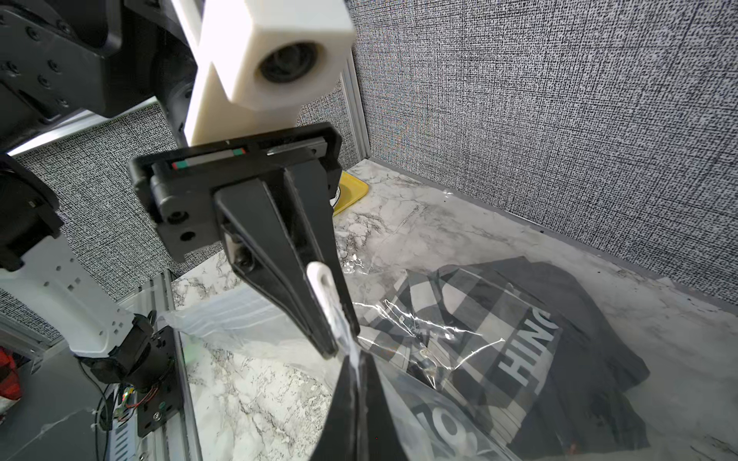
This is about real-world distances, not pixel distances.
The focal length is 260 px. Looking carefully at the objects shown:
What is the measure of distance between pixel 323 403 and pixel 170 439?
26.5 cm

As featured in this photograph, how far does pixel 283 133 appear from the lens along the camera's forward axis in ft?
0.449

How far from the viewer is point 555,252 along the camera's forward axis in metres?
0.516

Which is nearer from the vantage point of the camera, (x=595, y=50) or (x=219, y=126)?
(x=219, y=126)

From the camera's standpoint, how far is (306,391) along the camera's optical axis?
43.1cm

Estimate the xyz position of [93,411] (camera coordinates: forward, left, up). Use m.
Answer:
(0.486, 0.502, -0.331)

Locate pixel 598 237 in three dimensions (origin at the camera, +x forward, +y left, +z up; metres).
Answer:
(0.512, -0.474, -0.025)

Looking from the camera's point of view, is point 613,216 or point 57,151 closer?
point 613,216

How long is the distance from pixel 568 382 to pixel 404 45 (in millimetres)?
731

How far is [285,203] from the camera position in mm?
140

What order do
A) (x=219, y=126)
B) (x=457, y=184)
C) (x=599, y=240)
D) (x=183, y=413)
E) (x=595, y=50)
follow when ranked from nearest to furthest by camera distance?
1. (x=219, y=126)
2. (x=595, y=50)
3. (x=183, y=413)
4. (x=599, y=240)
5. (x=457, y=184)

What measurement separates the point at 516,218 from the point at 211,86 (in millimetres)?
671

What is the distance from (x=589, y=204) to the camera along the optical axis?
499 mm

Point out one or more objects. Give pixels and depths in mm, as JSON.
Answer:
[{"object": "white clip", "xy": [323, 287], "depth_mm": 119}]

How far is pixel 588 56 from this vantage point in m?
0.402

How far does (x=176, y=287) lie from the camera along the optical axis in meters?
0.694

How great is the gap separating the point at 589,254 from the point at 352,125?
30.55 inches

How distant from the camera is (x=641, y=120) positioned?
1.278ft
